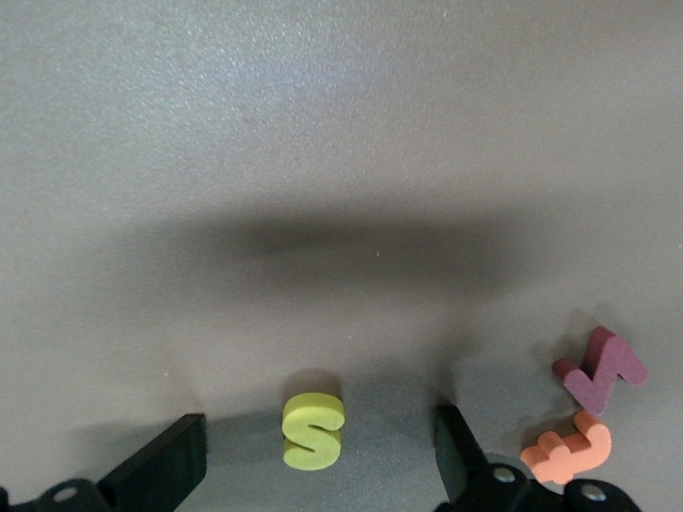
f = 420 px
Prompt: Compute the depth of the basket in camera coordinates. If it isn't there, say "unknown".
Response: unknown

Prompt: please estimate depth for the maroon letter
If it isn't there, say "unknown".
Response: 0.139 meters

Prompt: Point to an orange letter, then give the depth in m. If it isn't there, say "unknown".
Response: (x=566, y=449), 0.145 meters

